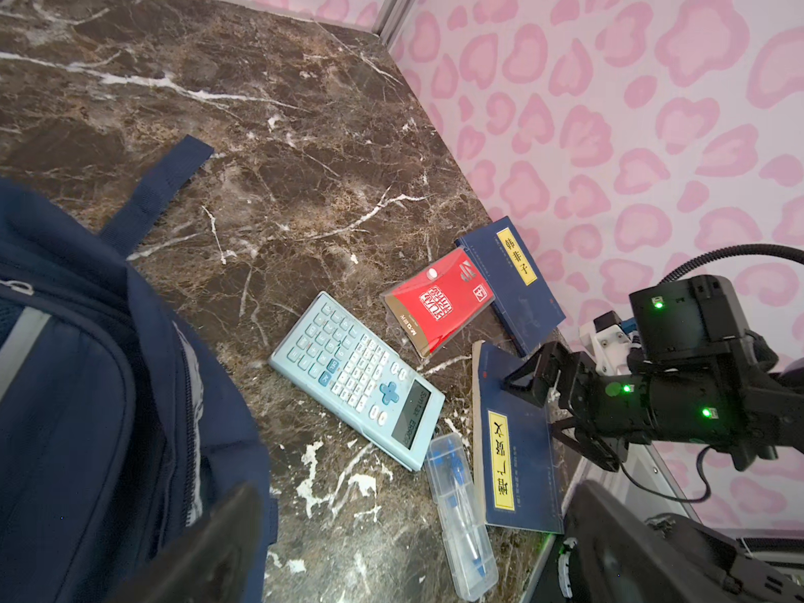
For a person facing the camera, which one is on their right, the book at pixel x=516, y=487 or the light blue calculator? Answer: the light blue calculator
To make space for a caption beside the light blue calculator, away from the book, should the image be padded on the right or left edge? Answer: left
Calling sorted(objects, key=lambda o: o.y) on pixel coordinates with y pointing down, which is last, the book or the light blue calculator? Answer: the book
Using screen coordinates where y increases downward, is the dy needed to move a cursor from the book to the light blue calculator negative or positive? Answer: negative
